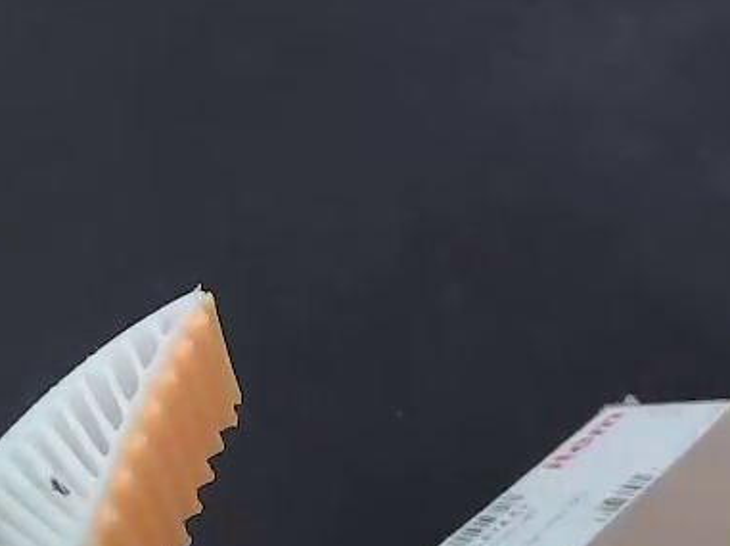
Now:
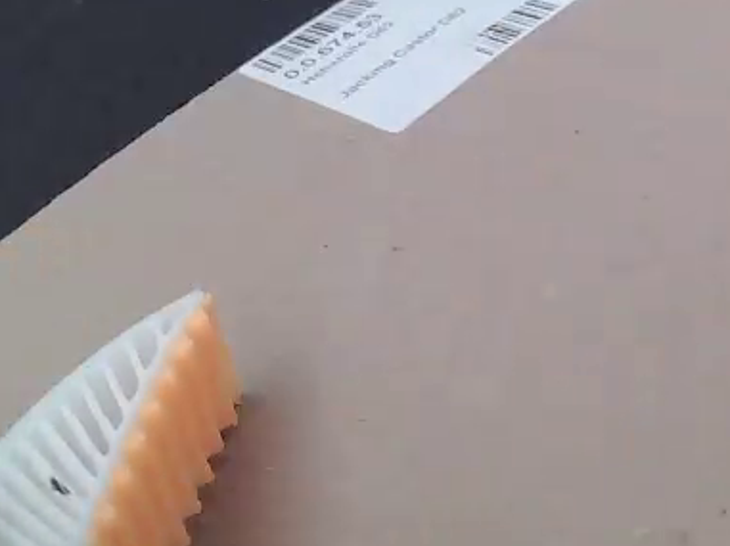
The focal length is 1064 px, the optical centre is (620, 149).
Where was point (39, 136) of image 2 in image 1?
[218, 536]
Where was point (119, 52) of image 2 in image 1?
[280, 464]
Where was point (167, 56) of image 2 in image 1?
[323, 470]
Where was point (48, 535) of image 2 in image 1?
on the gripper
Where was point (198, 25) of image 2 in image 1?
[347, 442]
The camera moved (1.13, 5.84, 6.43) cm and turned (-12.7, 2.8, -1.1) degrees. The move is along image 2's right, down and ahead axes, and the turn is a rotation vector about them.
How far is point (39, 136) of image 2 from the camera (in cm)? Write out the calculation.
Same point in image 1: (218, 536)
Lens distortion: too large to triangulate
Depth by eye ~ 24.7 cm
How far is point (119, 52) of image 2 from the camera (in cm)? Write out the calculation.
Same point in image 1: (280, 464)
Lens distortion: too large to triangulate
Depth by eye ~ 27.2 cm
